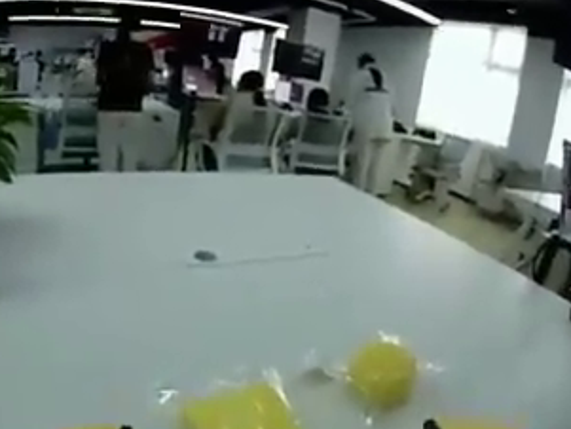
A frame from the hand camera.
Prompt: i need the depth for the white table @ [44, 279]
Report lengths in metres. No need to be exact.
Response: 0.51 metres

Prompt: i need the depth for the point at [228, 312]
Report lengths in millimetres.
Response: 533 millimetres

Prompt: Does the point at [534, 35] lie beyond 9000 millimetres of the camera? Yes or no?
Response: No

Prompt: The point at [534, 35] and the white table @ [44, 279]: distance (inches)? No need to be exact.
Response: 228 inches

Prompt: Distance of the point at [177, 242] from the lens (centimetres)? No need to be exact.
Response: 73 centimetres

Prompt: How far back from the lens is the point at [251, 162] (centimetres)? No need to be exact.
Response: 299 centimetres

